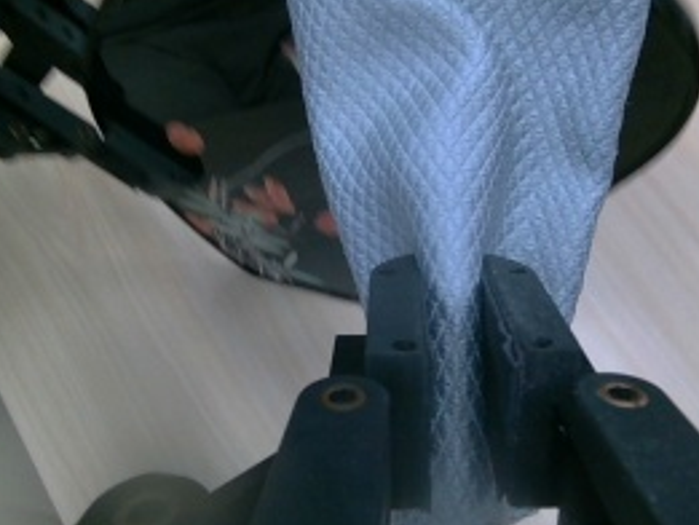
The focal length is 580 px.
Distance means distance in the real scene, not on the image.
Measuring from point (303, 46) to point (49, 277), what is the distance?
0.928ft

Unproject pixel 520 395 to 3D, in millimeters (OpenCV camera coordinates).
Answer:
(23, 18, 76)

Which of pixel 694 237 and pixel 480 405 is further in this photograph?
pixel 694 237

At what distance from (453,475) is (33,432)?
0.939 feet

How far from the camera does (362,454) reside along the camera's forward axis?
0.197 feet

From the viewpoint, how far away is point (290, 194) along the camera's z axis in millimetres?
246

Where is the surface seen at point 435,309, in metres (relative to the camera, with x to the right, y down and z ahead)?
(0.015, 0.008, 0.098)

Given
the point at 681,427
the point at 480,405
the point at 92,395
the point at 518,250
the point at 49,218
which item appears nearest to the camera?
the point at 681,427

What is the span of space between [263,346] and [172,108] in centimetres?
14.4

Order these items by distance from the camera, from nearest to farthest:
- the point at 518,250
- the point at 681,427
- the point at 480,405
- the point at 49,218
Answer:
the point at 681,427 < the point at 480,405 < the point at 518,250 < the point at 49,218

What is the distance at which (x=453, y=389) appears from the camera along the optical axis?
0.314 ft

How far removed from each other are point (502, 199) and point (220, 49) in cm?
12.7

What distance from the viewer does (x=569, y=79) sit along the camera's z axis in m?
0.102

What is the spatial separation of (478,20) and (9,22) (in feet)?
0.654

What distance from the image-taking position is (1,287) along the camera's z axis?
0.339m

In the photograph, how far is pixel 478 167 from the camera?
98 millimetres

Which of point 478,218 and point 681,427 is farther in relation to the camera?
point 478,218

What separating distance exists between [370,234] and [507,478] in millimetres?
55

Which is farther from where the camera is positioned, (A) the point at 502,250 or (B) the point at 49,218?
(B) the point at 49,218

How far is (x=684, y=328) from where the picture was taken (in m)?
0.313

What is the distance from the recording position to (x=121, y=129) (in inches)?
9.45

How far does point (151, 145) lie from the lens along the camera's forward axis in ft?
0.801

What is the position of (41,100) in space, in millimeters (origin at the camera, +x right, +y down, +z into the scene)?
(-113, -60, 224)
